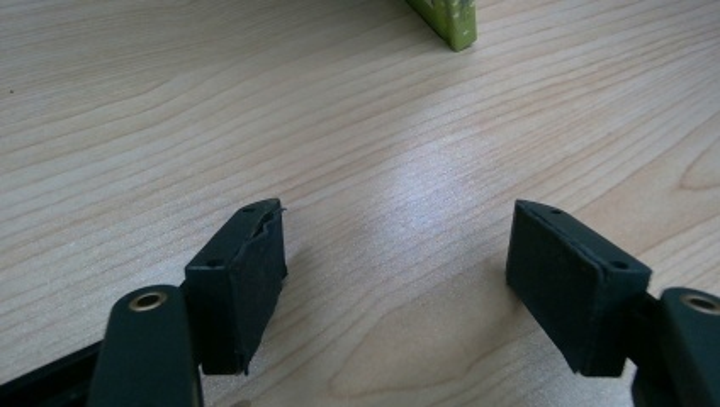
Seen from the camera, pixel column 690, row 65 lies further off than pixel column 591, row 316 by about 8.8 centimeters.
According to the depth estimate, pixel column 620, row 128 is 13.3 centimeters from the camera.
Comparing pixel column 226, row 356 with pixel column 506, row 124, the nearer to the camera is pixel column 226, row 356.
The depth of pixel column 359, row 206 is 11.7 centimeters.
